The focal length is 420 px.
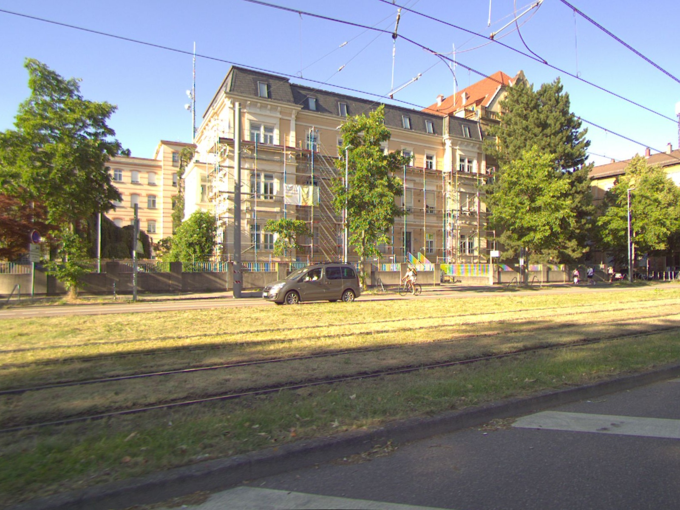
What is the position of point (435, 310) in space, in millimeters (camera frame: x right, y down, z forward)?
(3285, 1834, 14454)

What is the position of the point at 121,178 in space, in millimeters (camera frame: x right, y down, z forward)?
(-36139, -12171, 68696)

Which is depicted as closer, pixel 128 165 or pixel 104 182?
pixel 104 182

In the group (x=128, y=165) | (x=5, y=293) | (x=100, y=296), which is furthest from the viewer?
(x=128, y=165)

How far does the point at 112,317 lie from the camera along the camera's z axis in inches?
467

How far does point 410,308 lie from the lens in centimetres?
1462

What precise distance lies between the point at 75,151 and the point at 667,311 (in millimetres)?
22886

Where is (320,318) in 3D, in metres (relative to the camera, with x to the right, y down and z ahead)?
(-0.57, 1.76, 12.10)

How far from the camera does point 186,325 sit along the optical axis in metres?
10.7

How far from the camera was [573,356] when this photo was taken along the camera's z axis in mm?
6654

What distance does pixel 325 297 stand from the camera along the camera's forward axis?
1855cm

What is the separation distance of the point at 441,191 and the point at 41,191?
123 feet

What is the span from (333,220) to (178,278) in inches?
662

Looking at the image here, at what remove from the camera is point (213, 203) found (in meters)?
34.6

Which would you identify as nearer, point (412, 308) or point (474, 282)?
point (412, 308)

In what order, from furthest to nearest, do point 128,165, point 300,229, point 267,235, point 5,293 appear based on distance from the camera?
point 128,165 → point 267,235 → point 300,229 → point 5,293

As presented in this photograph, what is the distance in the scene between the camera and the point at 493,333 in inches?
352

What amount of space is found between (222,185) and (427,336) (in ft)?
101

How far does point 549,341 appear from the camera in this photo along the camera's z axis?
8.23 metres

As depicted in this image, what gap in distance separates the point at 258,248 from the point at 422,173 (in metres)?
20.7

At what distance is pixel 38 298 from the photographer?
18865 millimetres

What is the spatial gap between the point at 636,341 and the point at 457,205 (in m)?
40.7
